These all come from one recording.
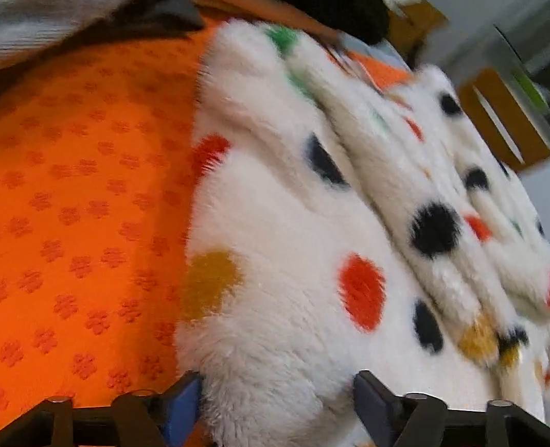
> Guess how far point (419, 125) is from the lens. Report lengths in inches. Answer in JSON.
{"result_in": 14.1}
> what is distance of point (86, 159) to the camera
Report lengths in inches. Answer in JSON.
{"result_in": 7.9}
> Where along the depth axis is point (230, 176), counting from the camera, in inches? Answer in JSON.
{"result_in": 7.4}
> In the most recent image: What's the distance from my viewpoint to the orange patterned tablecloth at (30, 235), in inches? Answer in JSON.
{"result_in": 6.3}
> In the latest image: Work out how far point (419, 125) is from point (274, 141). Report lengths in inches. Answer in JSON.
{"result_in": 8.5}
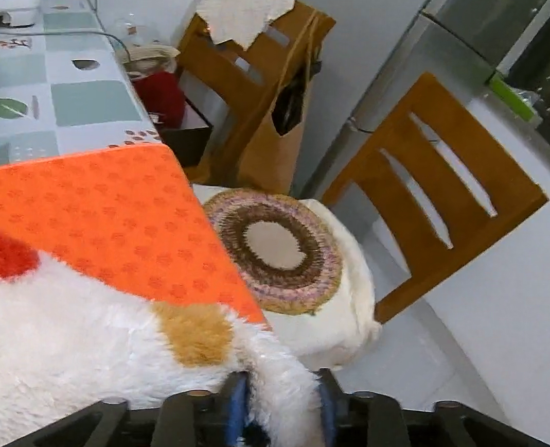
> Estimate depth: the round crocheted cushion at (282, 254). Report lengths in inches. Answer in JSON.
{"result_in": 33.2}
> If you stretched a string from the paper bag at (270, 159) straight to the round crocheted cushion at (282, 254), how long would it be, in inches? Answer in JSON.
{"result_in": 8.4}
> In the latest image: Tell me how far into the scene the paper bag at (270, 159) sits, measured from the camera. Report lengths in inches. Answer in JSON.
{"result_in": 33.7}
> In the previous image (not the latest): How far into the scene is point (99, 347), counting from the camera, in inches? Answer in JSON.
{"result_in": 6.0}
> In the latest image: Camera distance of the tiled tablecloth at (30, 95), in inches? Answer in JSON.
{"result_in": 14.2}
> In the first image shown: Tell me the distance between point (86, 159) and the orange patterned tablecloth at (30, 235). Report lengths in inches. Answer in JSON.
{"result_in": 2.3}
